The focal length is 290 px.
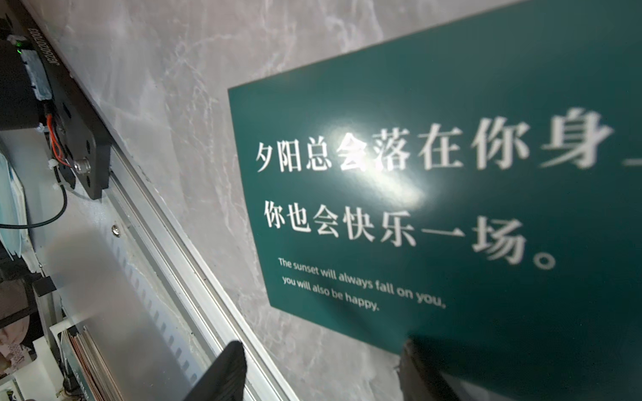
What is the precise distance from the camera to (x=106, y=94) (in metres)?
0.183

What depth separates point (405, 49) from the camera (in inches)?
2.82

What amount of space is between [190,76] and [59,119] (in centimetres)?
18.3

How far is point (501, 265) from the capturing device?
72 millimetres

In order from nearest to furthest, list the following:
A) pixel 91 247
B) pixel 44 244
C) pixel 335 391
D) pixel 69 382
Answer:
pixel 335 391, pixel 91 247, pixel 44 244, pixel 69 382

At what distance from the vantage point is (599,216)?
0.059 m

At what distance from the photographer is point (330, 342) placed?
12.0 centimetres

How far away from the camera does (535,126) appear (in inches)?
2.40

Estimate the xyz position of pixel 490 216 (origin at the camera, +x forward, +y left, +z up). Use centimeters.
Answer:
(7.1, -4.2, -0.4)

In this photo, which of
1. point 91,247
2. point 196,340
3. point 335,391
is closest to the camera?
point 335,391

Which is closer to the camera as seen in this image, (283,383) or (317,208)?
(317,208)

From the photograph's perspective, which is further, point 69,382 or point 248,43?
point 69,382

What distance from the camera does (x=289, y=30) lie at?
9.0cm

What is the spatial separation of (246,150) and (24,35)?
250mm

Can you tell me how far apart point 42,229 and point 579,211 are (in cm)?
64.5

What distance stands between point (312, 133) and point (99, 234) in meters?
0.280

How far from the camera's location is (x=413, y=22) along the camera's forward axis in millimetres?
69

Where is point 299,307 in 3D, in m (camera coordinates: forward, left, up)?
(0.125, 0.010, -0.043)

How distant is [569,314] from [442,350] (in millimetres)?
36

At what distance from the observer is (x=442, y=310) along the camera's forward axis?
0.086 meters

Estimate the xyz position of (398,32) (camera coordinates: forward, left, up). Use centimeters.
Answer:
(7.2, -2.0, 4.0)

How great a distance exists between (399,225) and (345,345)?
5.7 centimetres

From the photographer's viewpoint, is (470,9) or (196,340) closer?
(470,9)
